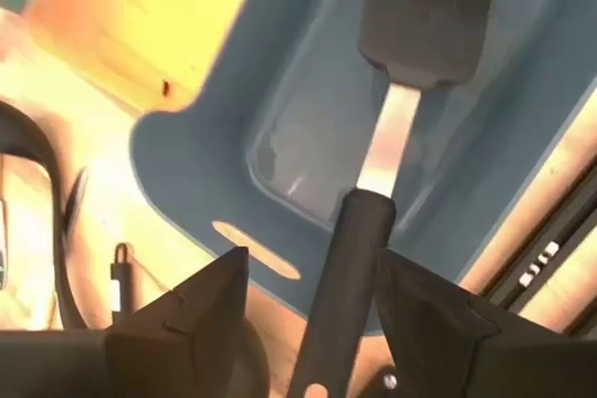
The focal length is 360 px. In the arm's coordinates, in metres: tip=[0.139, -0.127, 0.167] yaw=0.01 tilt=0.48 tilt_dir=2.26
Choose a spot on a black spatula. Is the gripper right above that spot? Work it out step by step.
Black spatula: at (417, 44)
Spot straight below the gripper: (342, 243)
Gap right in the picture ≈ 0.034 m
Gap up in the picture ≈ 0.097 m
Picture right, in the arm's axes = (cos(yaw), sin(yaw)) = (cos(0.01), sin(0.01)) = (1.000, 0.010)
Picture up, in the arm's axes = (-sin(yaw), cos(yaw)) = (-0.010, 1.000)
Move = gap right * picture right + gap up * picture up = 0.034 * (1.000, 0.010) + 0.097 * (-0.010, 1.000) = (0.033, 0.097) m
New position = tip + move = (0.139, -0.127) + (0.033, 0.097) = (0.172, -0.030) m
Length of the move = sqrt(0.033^2 + 0.097^2) = 0.102 m
Lined up (within 0.02 m)? 0.102 >= 0.02, so no
